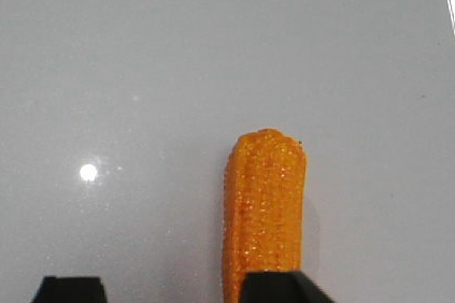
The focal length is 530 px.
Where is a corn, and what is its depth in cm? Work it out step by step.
Position in the image: (267, 163)
Opposite edges: (223, 239), (301, 243)
Apparent size = √((301 − 223)² + (243 − 239)²) = 78 px
Actual size ≈ 4.1 cm
Depth = focal length × actual size ÷ apparent size = 530 × 4.1 ÷ 78 = 27.9 cm
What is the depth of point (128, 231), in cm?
32.3
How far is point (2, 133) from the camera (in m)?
0.36
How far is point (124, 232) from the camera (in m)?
0.32
